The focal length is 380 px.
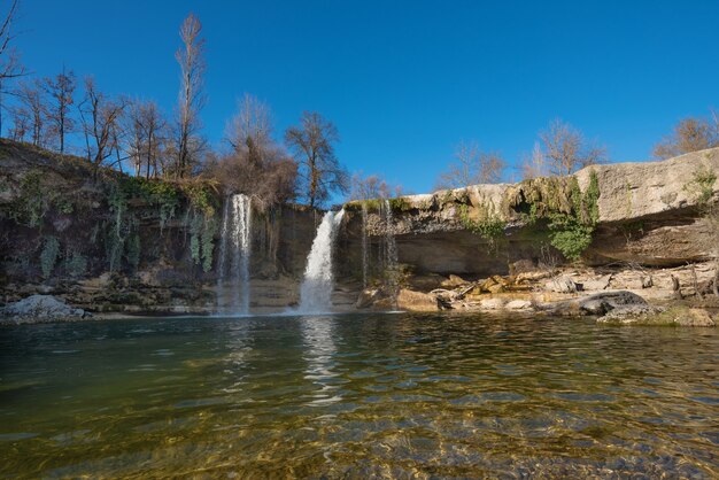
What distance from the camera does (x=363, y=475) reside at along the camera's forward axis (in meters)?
2.47

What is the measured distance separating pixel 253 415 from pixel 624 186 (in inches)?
867

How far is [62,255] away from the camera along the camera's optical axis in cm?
1938

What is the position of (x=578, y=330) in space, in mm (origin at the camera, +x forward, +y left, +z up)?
(9938, -5669, -2336)

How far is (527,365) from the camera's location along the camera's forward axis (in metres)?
5.71

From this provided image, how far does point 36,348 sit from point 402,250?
19.5 meters

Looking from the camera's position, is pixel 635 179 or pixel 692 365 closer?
pixel 692 365

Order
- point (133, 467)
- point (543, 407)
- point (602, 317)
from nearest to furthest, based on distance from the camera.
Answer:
point (133, 467), point (543, 407), point (602, 317)

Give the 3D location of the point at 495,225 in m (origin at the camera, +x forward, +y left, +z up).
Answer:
(21.95, -7.79, 0.82)

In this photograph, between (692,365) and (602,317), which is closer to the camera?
(692,365)

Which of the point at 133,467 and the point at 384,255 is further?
the point at 384,255

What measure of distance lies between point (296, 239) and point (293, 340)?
16.0 meters

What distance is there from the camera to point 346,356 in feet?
22.4

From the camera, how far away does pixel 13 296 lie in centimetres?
1734

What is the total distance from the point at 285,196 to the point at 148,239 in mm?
8130

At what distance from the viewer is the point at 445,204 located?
22.5 m

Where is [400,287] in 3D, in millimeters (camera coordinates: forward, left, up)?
(24297, -2583, -3020)

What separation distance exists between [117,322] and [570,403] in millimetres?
16992

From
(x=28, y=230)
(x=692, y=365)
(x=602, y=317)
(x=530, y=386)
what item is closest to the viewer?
(x=530, y=386)

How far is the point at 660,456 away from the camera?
263 centimetres

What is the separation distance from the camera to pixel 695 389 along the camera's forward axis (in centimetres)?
419

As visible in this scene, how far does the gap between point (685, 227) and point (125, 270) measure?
2880cm

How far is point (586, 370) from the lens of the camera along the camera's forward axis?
17.5ft
